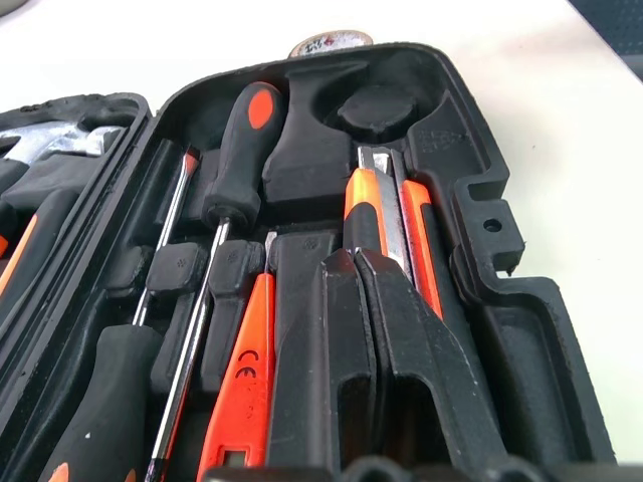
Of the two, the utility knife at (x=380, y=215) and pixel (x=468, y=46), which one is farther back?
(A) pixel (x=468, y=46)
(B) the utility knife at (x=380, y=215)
(A)
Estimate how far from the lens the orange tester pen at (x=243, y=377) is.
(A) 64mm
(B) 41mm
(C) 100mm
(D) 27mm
(C)
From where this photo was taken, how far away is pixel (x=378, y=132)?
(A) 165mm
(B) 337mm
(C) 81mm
(A)
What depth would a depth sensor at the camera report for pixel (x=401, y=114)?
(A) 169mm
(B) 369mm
(A)
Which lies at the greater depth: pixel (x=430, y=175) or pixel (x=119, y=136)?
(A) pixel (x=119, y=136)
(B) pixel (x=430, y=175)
(A)
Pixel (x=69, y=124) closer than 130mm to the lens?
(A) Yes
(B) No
(B)
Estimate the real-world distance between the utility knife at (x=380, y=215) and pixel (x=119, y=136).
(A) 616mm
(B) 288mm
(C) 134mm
(C)
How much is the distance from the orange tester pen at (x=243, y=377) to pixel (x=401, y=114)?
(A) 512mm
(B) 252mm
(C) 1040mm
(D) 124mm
(D)
